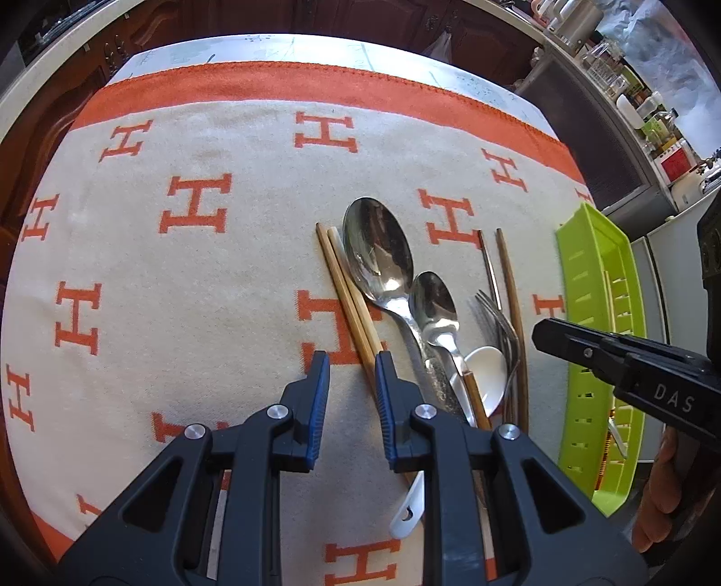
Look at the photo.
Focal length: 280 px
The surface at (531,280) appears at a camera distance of 19.1cm.
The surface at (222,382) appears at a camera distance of 12.4cm.
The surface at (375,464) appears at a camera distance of 12.8cm.
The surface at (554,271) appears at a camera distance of 20.3cm.
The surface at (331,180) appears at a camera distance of 17.5cm.
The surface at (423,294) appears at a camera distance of 15.4cm.
